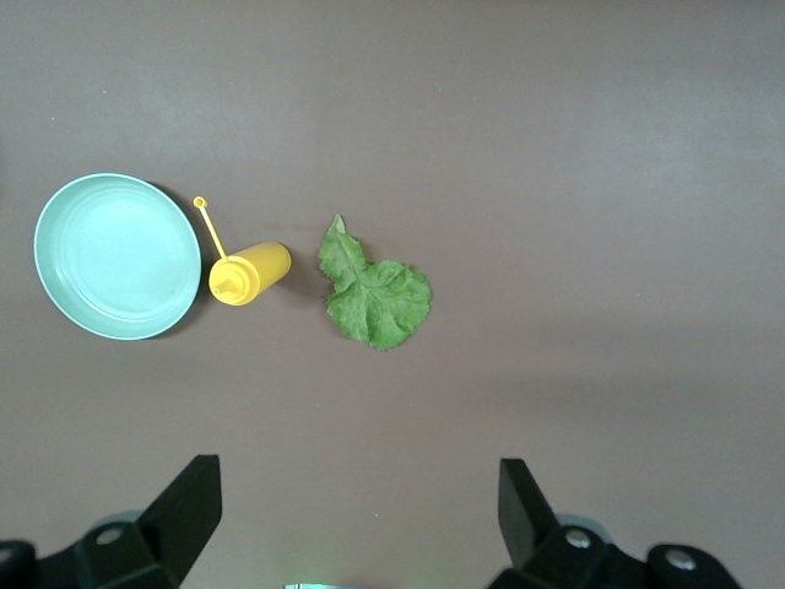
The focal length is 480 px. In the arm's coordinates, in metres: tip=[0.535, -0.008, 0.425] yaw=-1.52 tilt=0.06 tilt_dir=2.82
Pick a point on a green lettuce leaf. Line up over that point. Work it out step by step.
Green lettuce leaf: pixel (380, 301)
Where the gripper would land: (391, 286)
Error right in the image: about -0.013 m
Error up in the image: about -0.018 m
Image right, in the arm's axes = (cos(yaw), sin(yaw)) = (cos(-1.52), sin(-1.52)) = (0.051, -0.999)
Image up, in the arm's axes = (-sin(yaw), cos(yaw)) = (0.999, 0.051)
Move = error right * image right + error up * image up = -0.013 * (0.051, -0.999) + (-0.018) * (0.999, 0.051) = (-0.019, 0.012) m
Target = tip + move = (0.535, -0.008) + (-0.019, 0.012) = (0.516, 0.004) m
Distance to move = sqrt((-0.019)^2 + 0.012^2) = 0.022 m
Lined up to begin with (within 0.02 m)? 0.022 >= 0.02, so no
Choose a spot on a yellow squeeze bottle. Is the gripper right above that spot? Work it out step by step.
Yellow squeeze bottle: pixel (241, 275)
Where the gripper would land: (391, 286)
Error right in the image: about -0.133 m
Error up in the image: about 0.033 m
Image right, in the arm's axes = (cos(yaw), sin(yaw)) = (cos(-1.52), sin(-1.52)) = (0.051, -0.999)
Image up, in the arm's axes = (-sin(yaw), cos(yaw)) = (0.999, 0.051)
Move = error right * image right + error up * image up = -0.133 * (0.051, -0.999) + 0.033 * (0.999, 0.051) = (0.026, 0.135) m
Target = tip + move = (0.535, -0.008) + (0.026, 0.135) = (0.561, 0.127) m
Distance to move = sqrt(0.026^2 + 0.135^2) = 0.137 m
Lined up (within 0.02 m)? 0.137 >= 0.02, so no
